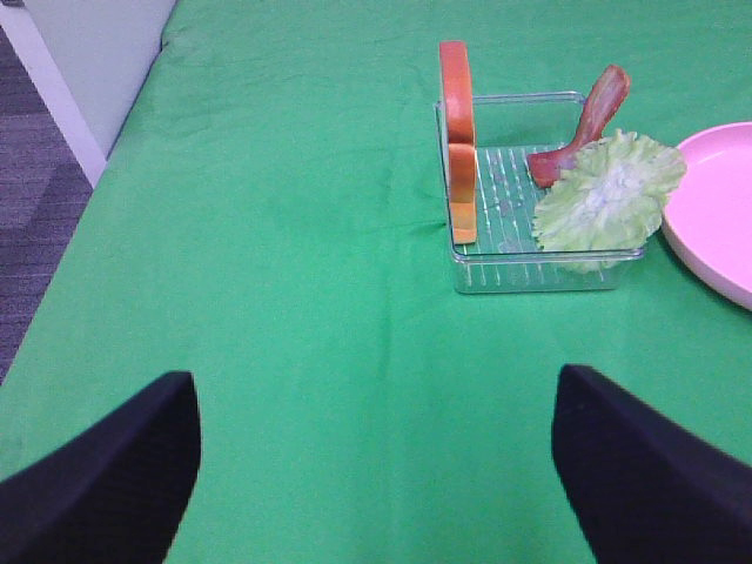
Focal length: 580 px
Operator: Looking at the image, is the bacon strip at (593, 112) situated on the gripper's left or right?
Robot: right
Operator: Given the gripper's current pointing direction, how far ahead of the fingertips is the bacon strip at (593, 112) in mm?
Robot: 387 mm
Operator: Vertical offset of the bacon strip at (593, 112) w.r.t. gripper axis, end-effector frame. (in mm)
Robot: up by 13 mm
